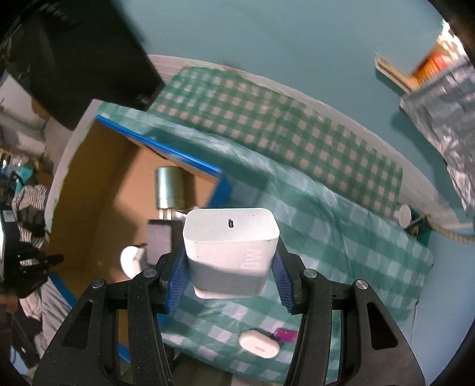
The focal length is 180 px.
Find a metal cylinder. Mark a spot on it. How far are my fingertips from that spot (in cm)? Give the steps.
Where the fingertips would meet: pixel (231, 242), depth ≈ 12.9 cm
Metal cylinder: pixel (169, 177), depth ≈ 25.4 cm
Ahead = object depth - fingertip depth = 25.4 - 12.9 = 12.5 cm
Right of the fingertips ≈ -8.9 cm
Down from the fingertips ≈ -5.7 cm
Straight-line distance = sqrt(ahead^2 + right^2 + down^2) = sqrt(12.5^2 + (-8.9)^2 + (-5.7)^2) = 16.4 cm
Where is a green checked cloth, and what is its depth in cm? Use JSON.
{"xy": [213, 101], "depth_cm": 70.3}
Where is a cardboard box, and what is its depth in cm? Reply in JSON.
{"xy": [101, 200], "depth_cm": 29.5}
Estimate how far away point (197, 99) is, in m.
0.71
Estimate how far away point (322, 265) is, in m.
0.25
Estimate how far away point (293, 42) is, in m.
0.39
